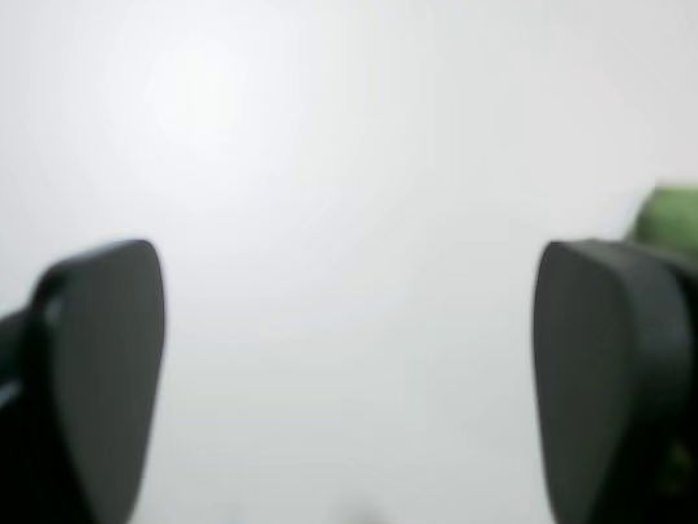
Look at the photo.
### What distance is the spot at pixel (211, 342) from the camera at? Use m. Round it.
0.17 m

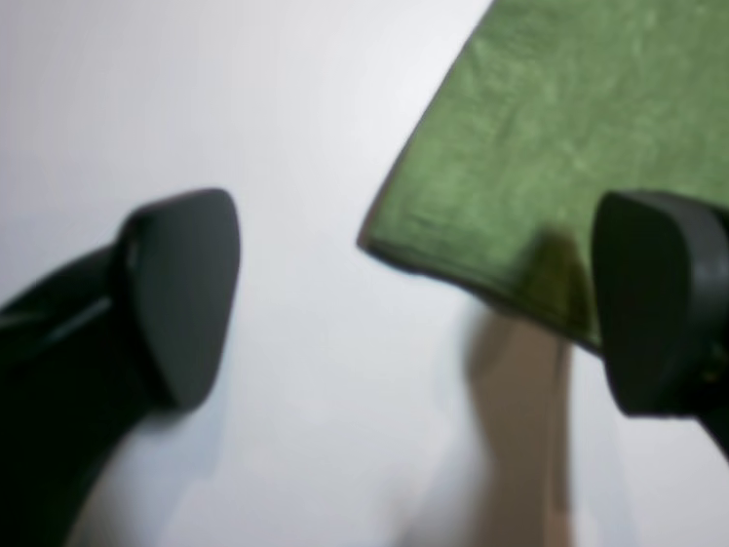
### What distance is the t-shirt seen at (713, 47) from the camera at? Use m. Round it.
0.14 m

